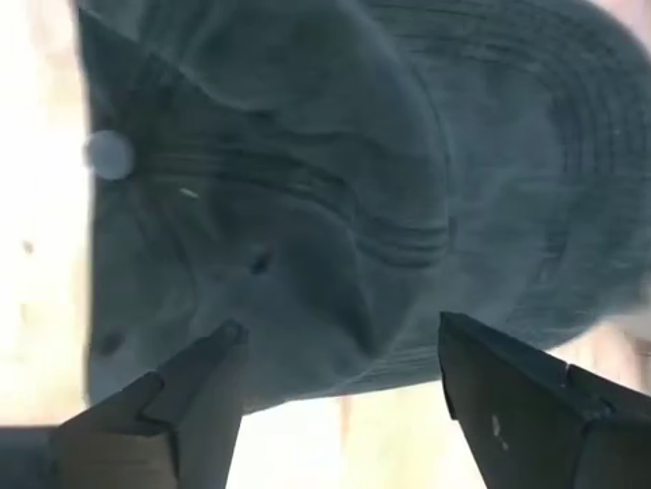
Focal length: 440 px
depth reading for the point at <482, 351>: 3.4 in
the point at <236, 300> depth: 6.8 in
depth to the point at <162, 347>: 7.0 in
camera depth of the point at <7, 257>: 6.7 in
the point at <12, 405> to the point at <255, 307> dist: 5.0 in
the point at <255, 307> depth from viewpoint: 6.7 in
